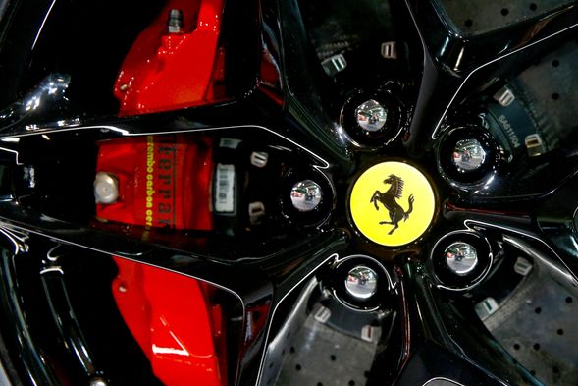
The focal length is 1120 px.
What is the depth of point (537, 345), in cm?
92.0
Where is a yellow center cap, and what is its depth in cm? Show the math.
Pixel: (392, 203)
Endpoints: (351, 189), (433, 218)
Span in pixels = √((433 − 351)² + (218 − 189)²) = 87 px
Real span ≈ 6.3 cm
Depth = focal length × real span ÷ span in pixels = 1120 × 6.3 ÷ 87 = 81.1 cm
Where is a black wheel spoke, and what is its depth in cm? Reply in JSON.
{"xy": [454, 364], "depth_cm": 78.5}
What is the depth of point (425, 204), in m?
0.81
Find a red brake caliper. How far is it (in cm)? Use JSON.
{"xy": [171, 189], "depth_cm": 82.8}
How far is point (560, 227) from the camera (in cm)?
78.1
